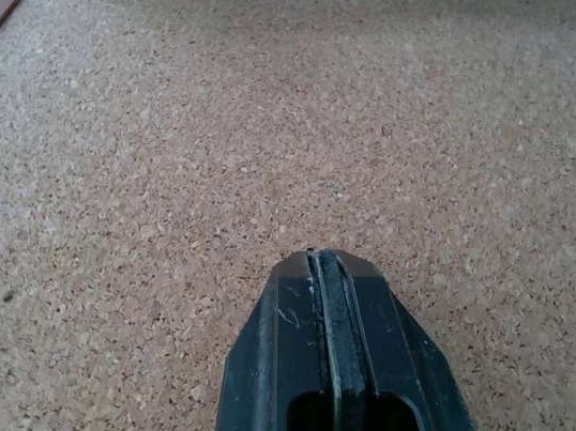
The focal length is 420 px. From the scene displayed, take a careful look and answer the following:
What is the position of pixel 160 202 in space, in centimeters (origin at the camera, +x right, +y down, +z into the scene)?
(-3.7, -0.4, 12.3)

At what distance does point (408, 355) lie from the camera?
63mm

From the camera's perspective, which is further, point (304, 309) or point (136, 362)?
point (136, 362)

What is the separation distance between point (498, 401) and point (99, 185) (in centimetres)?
12.0

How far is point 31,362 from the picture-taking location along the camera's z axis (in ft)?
0.313

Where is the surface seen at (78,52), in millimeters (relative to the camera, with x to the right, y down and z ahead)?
(-83, -65, 168)

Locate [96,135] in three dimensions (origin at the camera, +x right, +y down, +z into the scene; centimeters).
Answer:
(-6.3, -2.7, 14.0)

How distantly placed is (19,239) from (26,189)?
18mm

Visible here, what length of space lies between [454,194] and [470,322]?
0.040 meters

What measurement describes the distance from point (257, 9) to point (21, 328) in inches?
6.01

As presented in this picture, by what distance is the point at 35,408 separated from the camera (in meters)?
0.089

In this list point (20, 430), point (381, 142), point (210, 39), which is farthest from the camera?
point (210, 39)

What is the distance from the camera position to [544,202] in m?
0.121

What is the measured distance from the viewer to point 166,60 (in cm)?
16.4

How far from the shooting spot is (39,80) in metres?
0.158

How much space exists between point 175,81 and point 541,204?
0.127m

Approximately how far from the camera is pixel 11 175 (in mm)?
130

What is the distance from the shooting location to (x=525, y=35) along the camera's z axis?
170 millimetres

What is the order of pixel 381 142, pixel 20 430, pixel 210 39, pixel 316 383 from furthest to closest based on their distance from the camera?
pixel 210 39, pixel 381 142, pixel 20 430, pixel 316 383

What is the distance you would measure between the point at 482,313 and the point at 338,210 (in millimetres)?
45

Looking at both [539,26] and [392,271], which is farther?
[539,26]

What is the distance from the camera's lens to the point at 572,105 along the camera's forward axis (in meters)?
0.146
